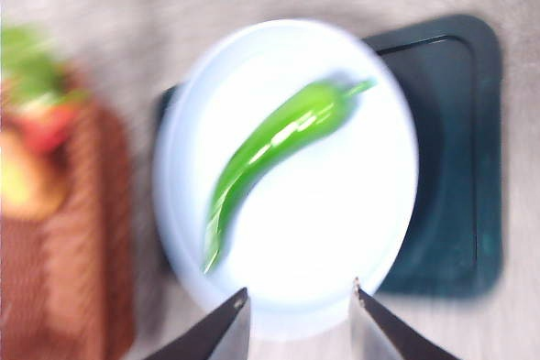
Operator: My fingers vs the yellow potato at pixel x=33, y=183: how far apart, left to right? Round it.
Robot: 25 cm left
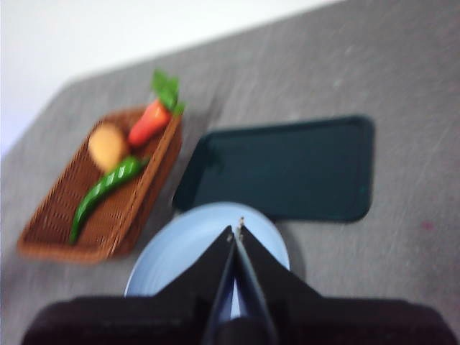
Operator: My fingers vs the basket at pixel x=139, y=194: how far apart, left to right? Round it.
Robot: 13 cm left
